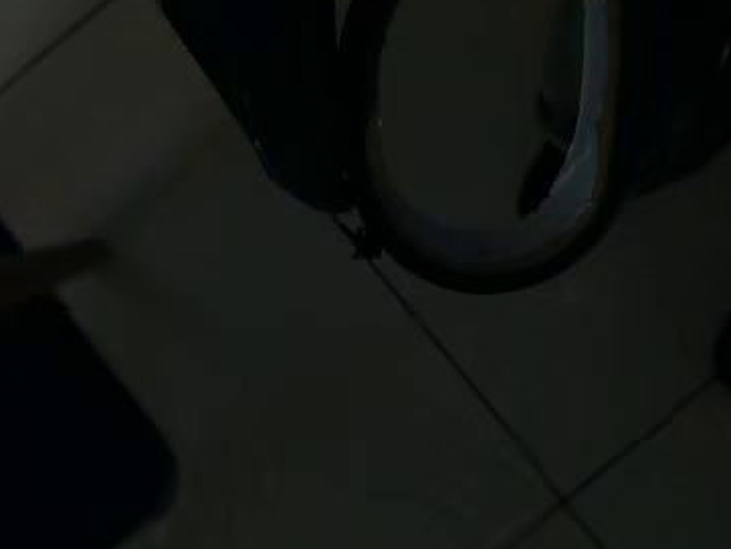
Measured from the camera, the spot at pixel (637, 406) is 683 millimetres away.
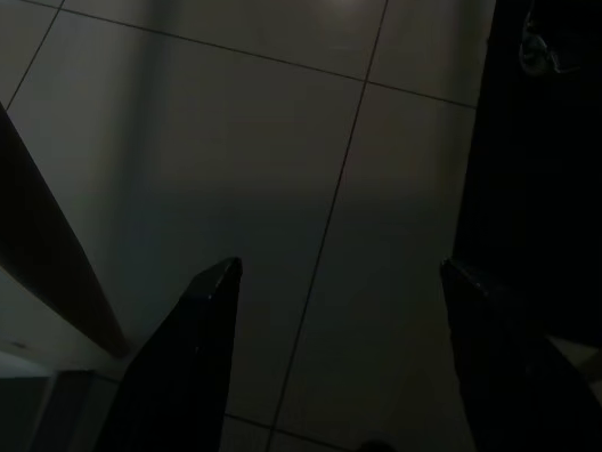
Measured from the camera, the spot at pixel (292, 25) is 901 millimetres away.
